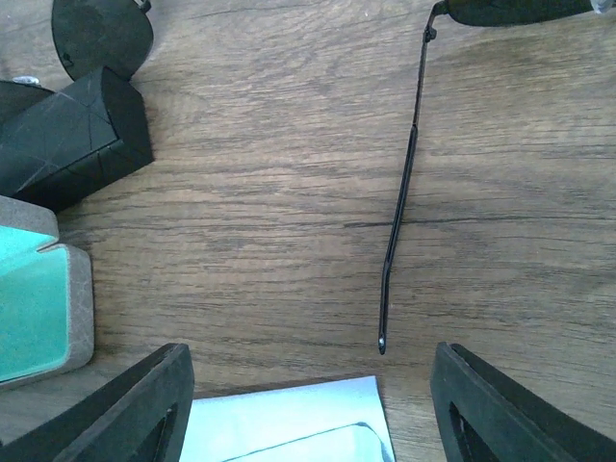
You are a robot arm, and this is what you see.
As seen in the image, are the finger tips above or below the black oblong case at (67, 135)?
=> Below.
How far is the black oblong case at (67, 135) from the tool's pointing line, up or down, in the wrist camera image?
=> Up: 34 mm.
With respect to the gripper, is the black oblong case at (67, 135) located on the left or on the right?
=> Left.
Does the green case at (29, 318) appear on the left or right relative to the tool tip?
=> Left.
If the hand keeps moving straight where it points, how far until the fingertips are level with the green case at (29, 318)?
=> 103 mm.
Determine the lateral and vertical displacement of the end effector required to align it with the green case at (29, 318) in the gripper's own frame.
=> Left: 166 mm, then down: 68 mm.
